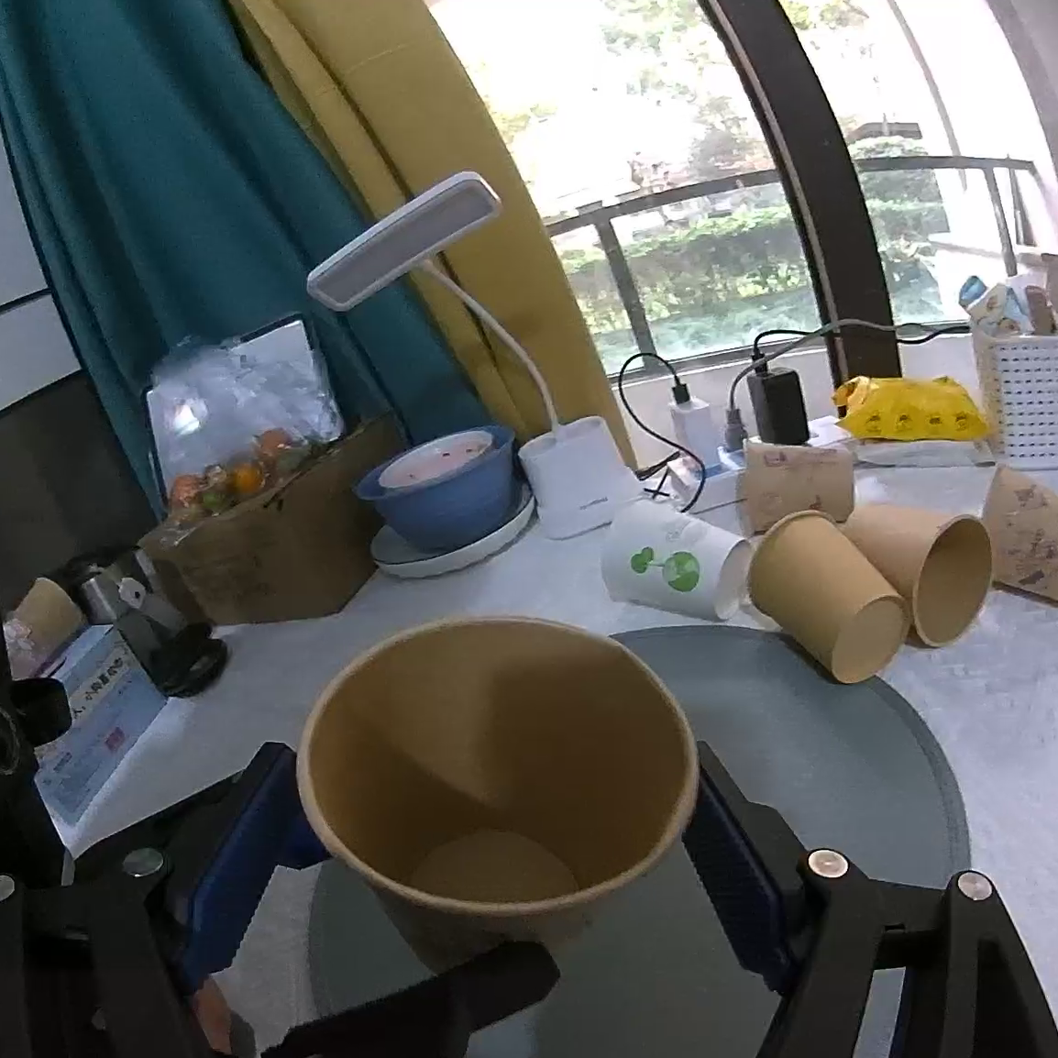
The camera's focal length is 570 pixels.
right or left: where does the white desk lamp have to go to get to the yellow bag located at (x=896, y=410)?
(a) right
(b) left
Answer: (a) right
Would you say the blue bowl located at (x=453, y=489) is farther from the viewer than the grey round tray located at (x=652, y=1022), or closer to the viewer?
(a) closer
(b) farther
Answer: (b) farther
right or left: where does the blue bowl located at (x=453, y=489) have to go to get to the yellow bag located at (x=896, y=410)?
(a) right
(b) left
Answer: (a) right
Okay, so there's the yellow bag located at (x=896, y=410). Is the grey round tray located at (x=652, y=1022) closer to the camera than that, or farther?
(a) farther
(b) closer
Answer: (b) closer
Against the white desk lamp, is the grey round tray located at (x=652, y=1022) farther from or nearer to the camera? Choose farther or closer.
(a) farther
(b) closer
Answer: (b) closer
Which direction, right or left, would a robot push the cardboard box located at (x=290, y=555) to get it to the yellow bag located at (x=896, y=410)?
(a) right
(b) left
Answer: (a) right
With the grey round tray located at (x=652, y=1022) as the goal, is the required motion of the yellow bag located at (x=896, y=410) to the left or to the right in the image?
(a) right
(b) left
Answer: (b) left
